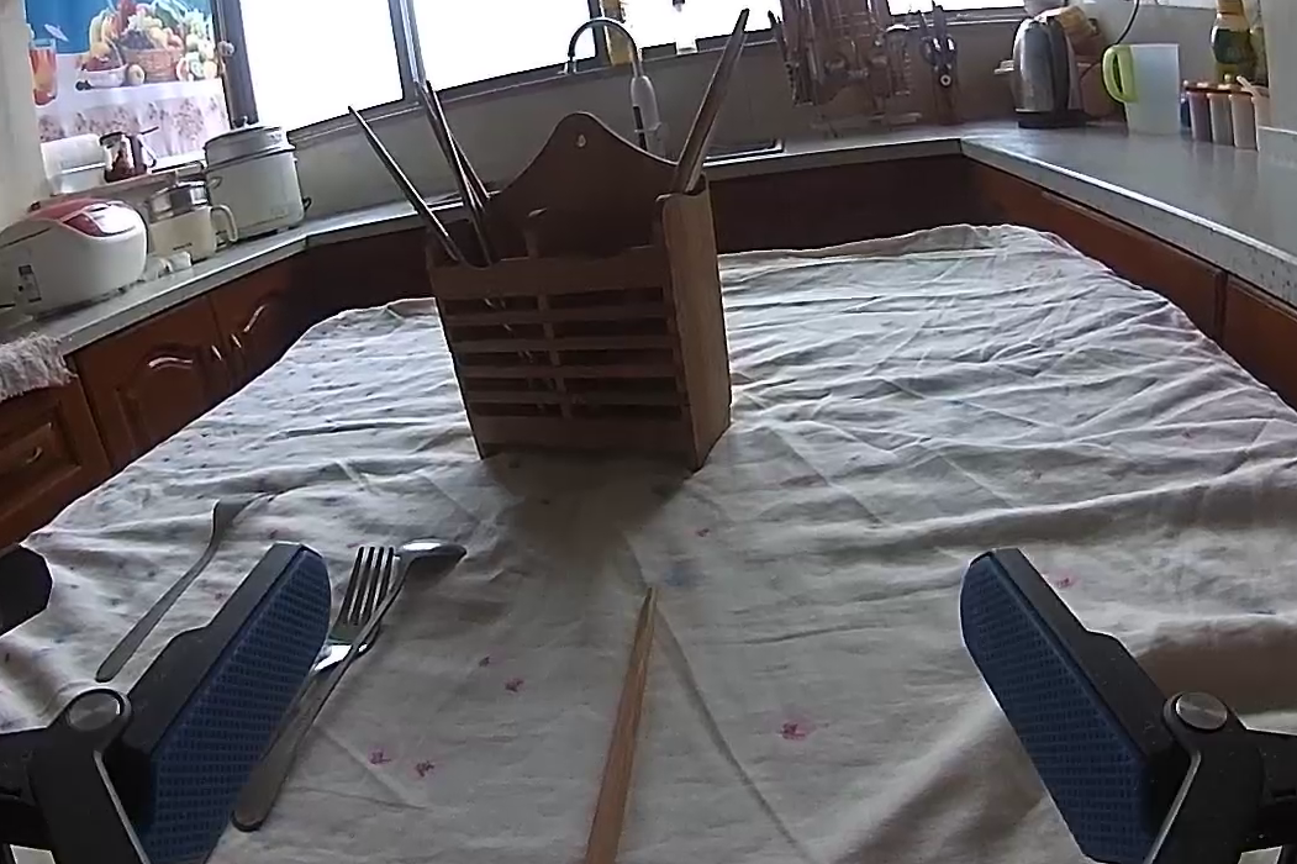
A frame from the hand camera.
For the slatted wooden utensil holder near (x=594, y=336), is its width over 30cm?
No.
Camera-wise, the chopstick near (x=600, y=854) or the slatted wooden utensil holder near (x=594, y=336), which is closer?
The chopstick.
Judging from the image, how far is the slatted wooden utensil holder near (x=594, y=336) from the chopstick near (x=600, y=854)?
26.1cm.
